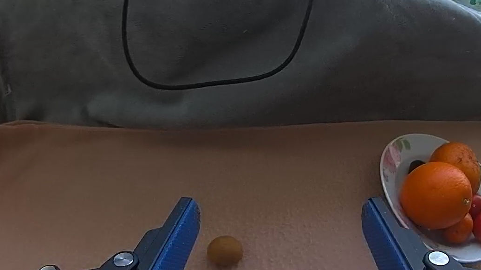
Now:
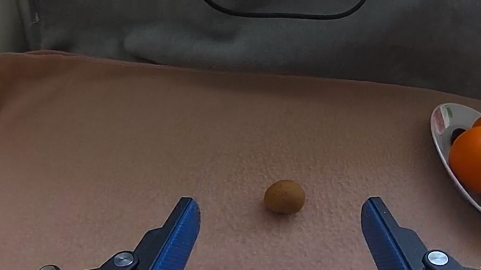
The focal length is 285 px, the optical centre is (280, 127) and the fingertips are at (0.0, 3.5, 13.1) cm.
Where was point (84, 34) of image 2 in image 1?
[52, 102]
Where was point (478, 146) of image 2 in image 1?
[425, 186]
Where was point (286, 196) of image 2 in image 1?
[223, 251]
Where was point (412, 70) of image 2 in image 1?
[363, 106]
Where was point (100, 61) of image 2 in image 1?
[67, 128]
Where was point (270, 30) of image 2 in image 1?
[209, 91]
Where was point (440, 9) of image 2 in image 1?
[385, 43]
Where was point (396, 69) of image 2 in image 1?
[344, 107]
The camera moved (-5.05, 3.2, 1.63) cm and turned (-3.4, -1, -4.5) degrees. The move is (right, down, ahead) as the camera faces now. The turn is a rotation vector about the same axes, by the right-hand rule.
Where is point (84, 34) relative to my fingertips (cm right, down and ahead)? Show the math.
In image 1: (52, 102)
Lens distortion: too large to triangulate
Depth by eye ≈ 22.9 cm
Right of the camera ≈ -20.0 cm
Down from the camera ≈ -9.5 cm
From the fingertips = (right, down, depth) - fingertips = (-20.0, -9.5, 22.9) - (0.0, 3.5, 13.1) = (-20.0, -13.0, 9.8) cm
Would the fingertips close on that exact spot? no
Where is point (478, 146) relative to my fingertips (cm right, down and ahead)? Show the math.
In image 1: (425, 186)
Lens distortion: too large to triangulate
Depth by eye ≈ 21.5 cm
Right of the camera ≈ 18.1 cm
Down from the camera ≈ 1.8 cm
From the fingertips = (right, down, depth) - fingertips = (18.1, 1.8, 21.5) - (0.0, 3.5, 13.1) = (18.1, -1.7, 8.4) cm
Would the fingertips close on that exact spot? no
